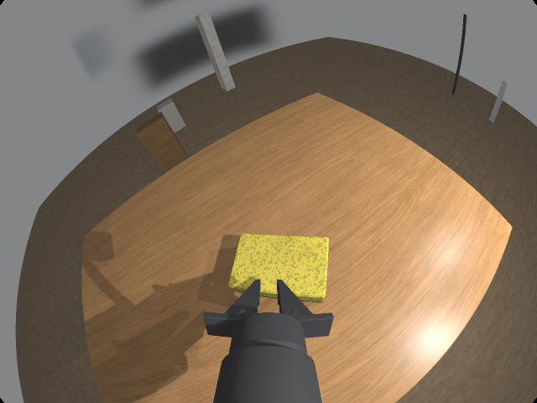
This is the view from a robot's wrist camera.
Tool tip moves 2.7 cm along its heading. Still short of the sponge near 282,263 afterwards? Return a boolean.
True
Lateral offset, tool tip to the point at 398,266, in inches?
7 in right
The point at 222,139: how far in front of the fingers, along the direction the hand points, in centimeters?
33 cm
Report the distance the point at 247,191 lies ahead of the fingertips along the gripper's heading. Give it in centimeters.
18 cm
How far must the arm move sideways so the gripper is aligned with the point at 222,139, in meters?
0.11 m left
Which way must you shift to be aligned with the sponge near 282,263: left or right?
Right
